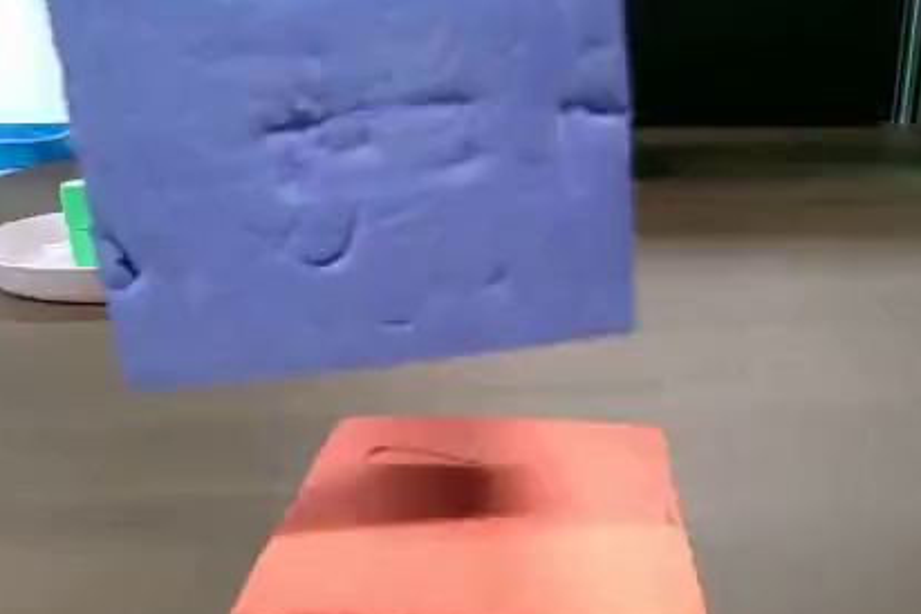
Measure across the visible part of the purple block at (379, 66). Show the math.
True span ~ 5.4 cm
Opposite edges: (68, 96), (623, 43)
Apparent span = sqrt((623 - 68)**2 + (96 - 43)**2) = 558 px
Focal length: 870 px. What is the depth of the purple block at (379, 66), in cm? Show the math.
Depth = focal length * true span / apparent span = 870 * 5.4 / 558 = 8.4 cm
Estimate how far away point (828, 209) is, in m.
0.684
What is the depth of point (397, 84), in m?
0.086
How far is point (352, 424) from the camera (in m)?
0.153
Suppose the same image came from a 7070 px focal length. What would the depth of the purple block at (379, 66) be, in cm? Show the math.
Depth = focal length * true span / apparent span = 7070 * 5.4 / 558 = 68.4 cm
